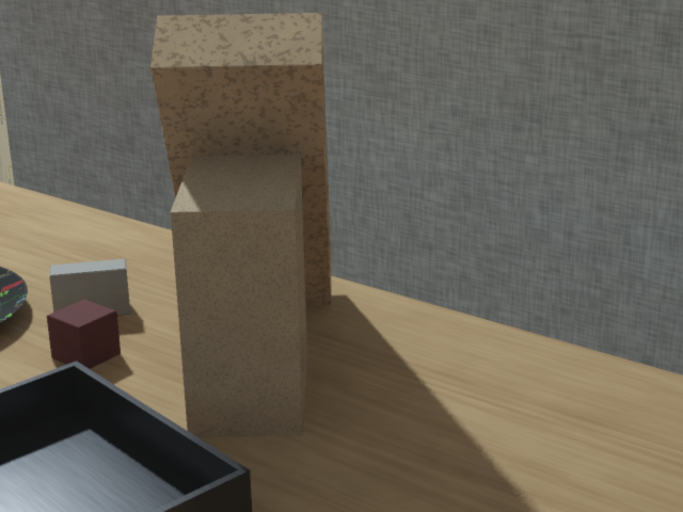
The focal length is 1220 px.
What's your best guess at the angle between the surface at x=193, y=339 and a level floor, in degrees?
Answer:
About 90 degrees
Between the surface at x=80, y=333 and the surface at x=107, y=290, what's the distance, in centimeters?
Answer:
About 8.1 cm
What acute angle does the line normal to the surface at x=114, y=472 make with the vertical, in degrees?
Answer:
About 0 degrees
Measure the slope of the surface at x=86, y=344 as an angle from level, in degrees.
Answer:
About 90 degrees
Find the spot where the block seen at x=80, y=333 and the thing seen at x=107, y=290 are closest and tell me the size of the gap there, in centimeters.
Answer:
About 3.6 cm
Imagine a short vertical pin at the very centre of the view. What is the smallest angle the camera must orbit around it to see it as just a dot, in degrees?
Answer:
About 68 degrees
